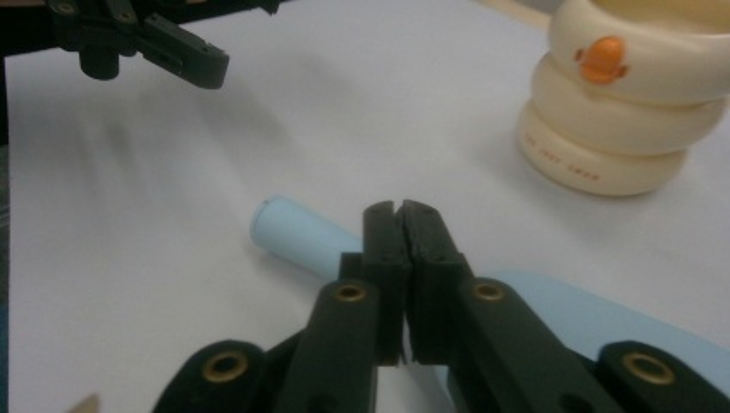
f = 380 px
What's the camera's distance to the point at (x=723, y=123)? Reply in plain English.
Looks like 29.4cm.
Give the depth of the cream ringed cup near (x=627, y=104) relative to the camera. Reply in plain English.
I'd say 19.5cm.
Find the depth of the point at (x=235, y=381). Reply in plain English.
The camera is 5.1cm from the point at (x=235, y=381).
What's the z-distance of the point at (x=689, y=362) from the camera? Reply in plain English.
I'd say 16.7cm.
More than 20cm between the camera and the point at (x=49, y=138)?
Yes
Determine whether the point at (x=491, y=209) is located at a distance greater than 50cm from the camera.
No
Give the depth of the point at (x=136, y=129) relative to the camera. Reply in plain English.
29.0cm, roughly.
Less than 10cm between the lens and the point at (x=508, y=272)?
No
